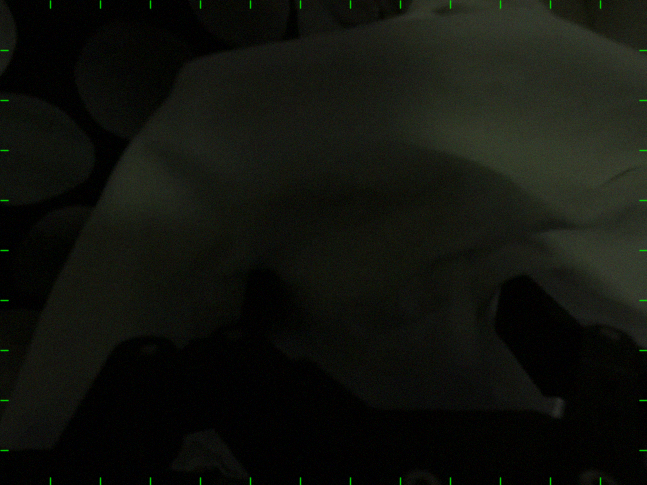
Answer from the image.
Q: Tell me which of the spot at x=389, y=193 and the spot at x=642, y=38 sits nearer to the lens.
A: The spot at x=389, y=193
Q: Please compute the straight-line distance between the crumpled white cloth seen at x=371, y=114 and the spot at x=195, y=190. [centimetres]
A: Approximately 5 cm
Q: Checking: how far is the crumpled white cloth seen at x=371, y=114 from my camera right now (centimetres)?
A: Approximately 14 cm
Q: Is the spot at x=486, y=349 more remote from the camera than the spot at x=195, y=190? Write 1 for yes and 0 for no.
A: 1
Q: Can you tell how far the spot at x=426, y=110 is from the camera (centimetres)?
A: Approximately 14 cm
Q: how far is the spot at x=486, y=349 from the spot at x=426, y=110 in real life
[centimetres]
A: Approximately 8 cm
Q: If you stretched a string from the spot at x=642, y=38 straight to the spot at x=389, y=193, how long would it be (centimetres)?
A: Approximately 13 cm
